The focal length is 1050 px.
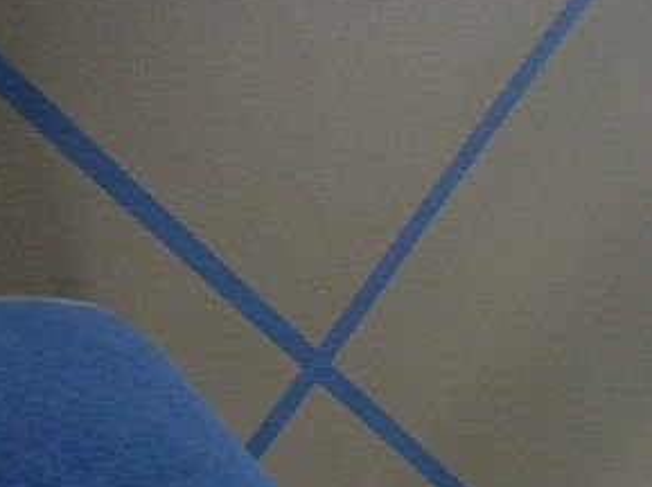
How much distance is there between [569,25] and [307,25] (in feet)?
0.482

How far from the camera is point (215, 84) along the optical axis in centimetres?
40.3

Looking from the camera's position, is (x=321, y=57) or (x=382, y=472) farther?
(x=382, y=472)

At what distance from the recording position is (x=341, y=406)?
461 millimetres

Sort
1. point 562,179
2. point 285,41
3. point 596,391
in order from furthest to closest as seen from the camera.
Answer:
point 596,391, point 562,179, point 285,41

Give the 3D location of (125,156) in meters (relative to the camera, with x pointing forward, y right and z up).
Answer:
(0.388, -0.070, 0.030)

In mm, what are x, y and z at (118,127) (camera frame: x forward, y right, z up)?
(385, -72, 40)

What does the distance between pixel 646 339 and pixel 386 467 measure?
0.615 feet

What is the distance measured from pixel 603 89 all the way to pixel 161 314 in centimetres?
25.3

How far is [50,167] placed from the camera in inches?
14.73

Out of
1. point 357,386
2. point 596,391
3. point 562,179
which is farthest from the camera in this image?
point 596,391

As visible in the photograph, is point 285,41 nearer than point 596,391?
Yes

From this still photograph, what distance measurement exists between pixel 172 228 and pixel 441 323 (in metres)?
0.144

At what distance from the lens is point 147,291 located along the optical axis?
1.315ft

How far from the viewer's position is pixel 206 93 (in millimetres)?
402

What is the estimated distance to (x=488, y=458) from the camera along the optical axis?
1.709ft

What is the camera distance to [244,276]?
0.424m

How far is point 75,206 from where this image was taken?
38.1cm

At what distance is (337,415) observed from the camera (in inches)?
18.13

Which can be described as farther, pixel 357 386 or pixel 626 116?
pixel 626 116

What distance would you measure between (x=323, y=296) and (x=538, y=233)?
0.128 meters

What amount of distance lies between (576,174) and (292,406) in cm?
19.0

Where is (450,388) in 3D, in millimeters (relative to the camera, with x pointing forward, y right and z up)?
(497, 59, -70)
